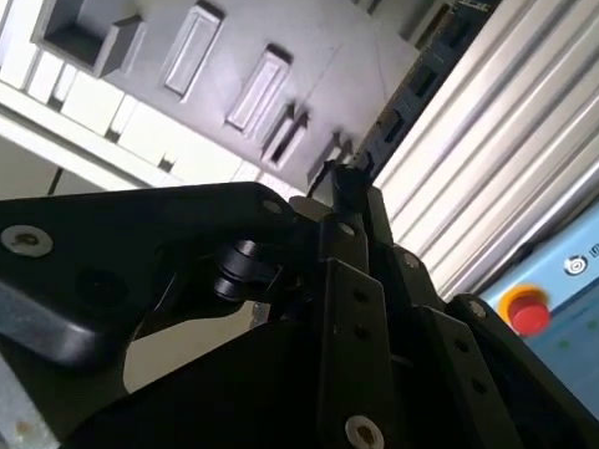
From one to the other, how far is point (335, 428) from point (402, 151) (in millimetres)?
300

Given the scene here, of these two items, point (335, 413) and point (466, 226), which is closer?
point (335, 413)

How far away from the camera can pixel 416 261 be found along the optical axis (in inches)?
5.00

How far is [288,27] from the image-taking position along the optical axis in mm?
299

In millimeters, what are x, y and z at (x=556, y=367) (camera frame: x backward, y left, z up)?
(-403, -218, -122)

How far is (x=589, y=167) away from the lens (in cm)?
34.5

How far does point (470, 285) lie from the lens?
39.7cm

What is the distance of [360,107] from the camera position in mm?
321

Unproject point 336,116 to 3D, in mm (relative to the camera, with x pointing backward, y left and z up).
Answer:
(-324, -25, 72)

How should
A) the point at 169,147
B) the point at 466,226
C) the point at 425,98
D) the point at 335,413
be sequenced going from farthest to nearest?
the point at 466,226, the point at 169,147, the point at 425,98, the point at 335,413

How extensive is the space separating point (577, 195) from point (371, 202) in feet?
0.925

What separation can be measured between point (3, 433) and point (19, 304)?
19 millimetres

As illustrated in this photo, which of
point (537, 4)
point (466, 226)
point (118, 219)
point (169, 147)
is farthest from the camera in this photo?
point (466, 226)

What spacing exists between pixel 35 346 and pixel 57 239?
0.054 ft

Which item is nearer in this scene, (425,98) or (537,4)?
(425,98)

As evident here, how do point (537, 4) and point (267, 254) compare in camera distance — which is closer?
point (267, 254)

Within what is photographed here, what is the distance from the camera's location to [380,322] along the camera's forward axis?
0.088 m

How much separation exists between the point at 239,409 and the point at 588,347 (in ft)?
1.360

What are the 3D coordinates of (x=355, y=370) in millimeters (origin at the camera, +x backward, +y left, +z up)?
(-73, -8, -22)

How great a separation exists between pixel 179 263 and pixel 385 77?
0.254m

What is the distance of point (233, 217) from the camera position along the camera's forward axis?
10.2 cm

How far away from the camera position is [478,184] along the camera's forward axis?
1.163ft

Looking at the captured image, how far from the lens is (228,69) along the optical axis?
1.020ft
